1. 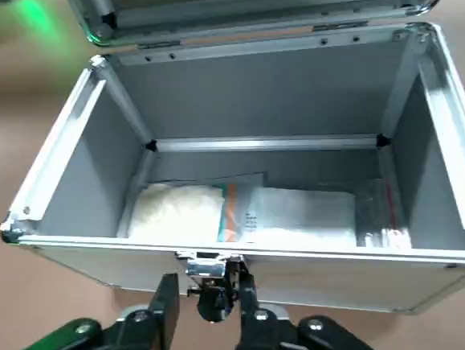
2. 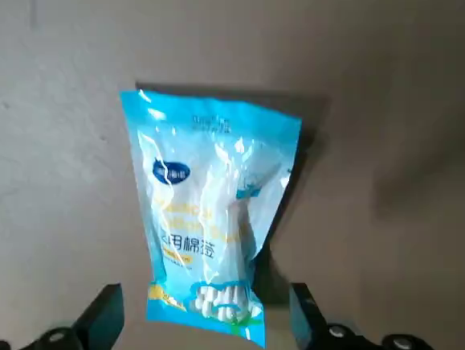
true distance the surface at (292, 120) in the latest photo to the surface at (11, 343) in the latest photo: 367 mm
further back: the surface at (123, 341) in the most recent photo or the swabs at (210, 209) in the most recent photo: The surface at (123, 341) in the most recent photo
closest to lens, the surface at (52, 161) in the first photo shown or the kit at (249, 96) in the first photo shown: The surface at (52, 161) in the first photo shown
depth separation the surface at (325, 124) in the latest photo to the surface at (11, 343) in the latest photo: 157 mm
